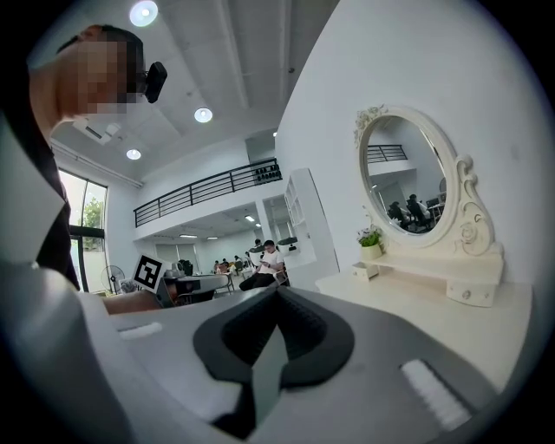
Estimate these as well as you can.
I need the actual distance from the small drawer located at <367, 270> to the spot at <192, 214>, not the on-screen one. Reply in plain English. Going straight from the small drawer located at <367, 270> to the spot at <192, 214> covers 15.2 ft.
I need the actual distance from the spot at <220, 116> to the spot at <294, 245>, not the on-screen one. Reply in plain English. Going straight from the spot at <220, 116> to the spot at <294, 245> covers 17.3 ft.
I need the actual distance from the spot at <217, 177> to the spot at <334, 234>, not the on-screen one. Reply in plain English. Going straight from the spot at <217, 177> to the spot at <334, 234> covers 13.4 ft.
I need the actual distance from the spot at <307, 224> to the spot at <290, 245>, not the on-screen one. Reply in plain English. Going straight from the spot at <307, 224> to the spot at <290, 245> covers 4.7 ft.
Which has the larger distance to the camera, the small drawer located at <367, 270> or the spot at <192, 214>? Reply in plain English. Between the small drawer located at <367, 270> and the spot at <192, 214>, the greater distance from the camera belongs to the spot at <192, 214>.
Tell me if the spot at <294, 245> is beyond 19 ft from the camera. no
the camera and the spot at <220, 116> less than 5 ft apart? no
